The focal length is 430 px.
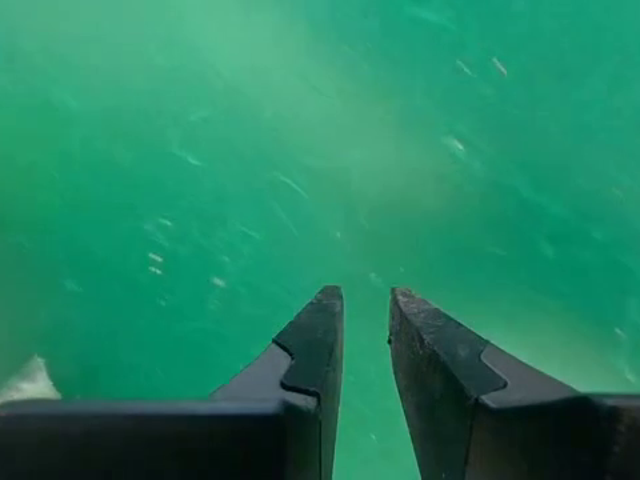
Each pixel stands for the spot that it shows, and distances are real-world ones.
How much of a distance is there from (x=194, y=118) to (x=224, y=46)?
38 millimetres

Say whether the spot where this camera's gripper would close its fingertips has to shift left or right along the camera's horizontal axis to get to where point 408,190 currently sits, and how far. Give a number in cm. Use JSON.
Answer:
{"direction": "right", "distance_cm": 2.2}

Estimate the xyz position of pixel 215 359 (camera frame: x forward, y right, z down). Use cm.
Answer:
(22.7, -5.4, 6.2)

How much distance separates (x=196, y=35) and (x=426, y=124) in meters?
0.127

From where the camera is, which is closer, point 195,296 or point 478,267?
point 478,267

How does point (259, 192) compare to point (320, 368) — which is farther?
point (259, 192)

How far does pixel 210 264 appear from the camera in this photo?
0.735 ft

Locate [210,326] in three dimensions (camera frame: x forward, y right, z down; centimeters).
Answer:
(22.7, -5.7, 4.5)

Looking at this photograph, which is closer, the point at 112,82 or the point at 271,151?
the point at 271,151

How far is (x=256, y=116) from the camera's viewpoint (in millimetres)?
206

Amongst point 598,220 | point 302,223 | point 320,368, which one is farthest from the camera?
point 302,223

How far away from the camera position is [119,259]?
253 millimetres

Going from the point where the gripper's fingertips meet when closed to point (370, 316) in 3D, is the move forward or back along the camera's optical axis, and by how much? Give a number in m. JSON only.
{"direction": "forward", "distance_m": 0.079}

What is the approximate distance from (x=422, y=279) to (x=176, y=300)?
13.4cm

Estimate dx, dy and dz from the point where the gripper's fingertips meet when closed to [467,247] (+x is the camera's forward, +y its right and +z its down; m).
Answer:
(0.059, 0.043, -0.015)

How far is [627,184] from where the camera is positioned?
0.469 ft

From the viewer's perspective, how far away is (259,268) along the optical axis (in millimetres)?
211

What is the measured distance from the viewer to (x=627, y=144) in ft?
0.467

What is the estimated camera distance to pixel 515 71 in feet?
0.511

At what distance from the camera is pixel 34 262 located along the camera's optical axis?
288 mm

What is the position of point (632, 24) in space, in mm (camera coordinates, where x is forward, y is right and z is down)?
(139, 104, -72)

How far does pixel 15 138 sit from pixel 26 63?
0.048 meters

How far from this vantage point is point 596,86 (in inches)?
5.71

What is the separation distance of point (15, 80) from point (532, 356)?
1.102 feet

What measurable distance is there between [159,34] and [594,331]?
0.243 m

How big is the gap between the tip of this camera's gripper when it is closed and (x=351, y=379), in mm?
95

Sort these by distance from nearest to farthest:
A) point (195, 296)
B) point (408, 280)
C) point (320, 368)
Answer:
point (320, 368) < point (408, 280) < point (195, 296)
